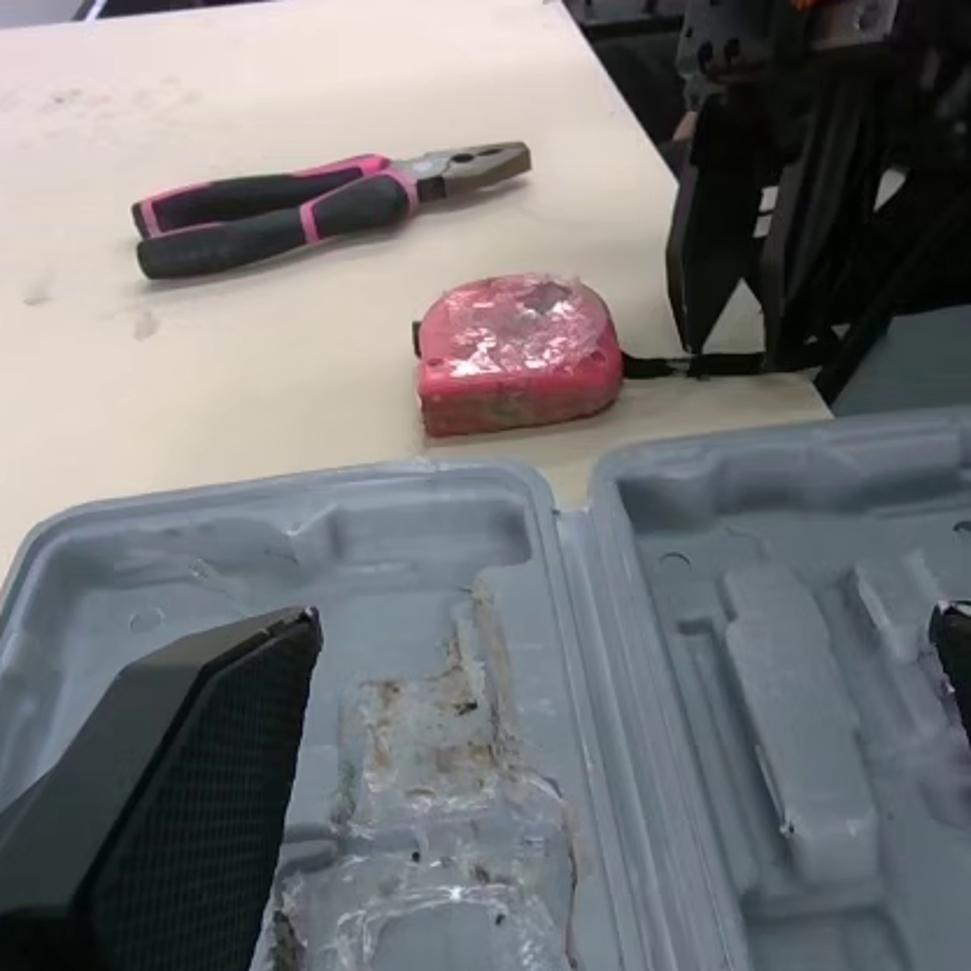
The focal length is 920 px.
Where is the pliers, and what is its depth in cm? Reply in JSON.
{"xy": [231, 222], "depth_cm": 34.1}
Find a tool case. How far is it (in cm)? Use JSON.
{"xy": [641, 839], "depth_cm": 16.2}
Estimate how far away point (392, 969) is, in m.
0.151
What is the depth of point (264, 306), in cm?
31.8
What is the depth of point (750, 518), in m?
0.220
